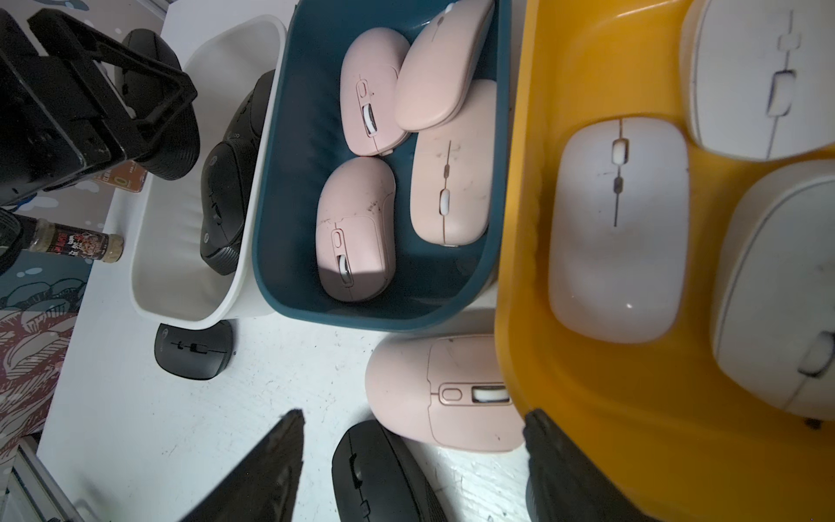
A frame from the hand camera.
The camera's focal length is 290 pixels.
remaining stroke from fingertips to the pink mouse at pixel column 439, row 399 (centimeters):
4.4
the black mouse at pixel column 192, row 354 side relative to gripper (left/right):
left
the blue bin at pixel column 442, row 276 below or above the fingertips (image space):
above
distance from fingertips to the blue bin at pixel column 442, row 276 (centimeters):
11.4
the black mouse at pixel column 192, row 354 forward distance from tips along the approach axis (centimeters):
14.2
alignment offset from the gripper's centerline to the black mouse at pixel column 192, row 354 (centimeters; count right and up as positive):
-20.9, -10.9
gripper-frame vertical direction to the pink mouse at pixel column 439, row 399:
down
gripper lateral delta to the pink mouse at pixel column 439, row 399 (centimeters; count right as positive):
1.2
